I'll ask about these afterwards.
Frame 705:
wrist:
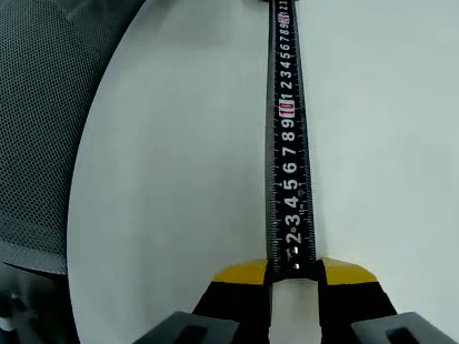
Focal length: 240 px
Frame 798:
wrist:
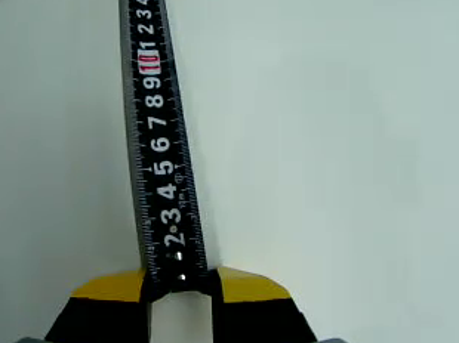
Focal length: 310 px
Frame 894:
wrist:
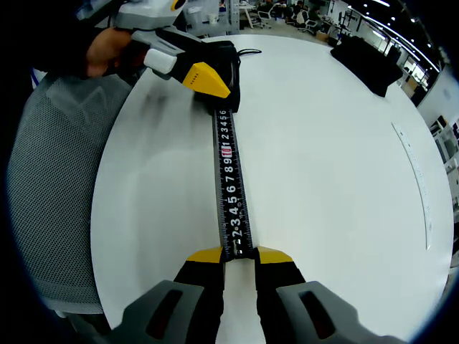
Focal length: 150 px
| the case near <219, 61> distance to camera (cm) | 12.9 |
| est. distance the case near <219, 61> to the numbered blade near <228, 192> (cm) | 13.8 |
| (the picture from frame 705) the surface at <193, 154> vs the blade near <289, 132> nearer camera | blade near <289, 132> |
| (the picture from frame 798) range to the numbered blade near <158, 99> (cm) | 12.8 |
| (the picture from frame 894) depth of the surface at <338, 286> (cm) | 10.0 |
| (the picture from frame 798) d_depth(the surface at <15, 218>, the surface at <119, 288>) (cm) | 3.3 |
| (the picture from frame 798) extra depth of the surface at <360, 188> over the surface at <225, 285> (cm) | 5.1 |
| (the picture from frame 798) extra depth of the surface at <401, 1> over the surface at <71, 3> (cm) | 3.4 |
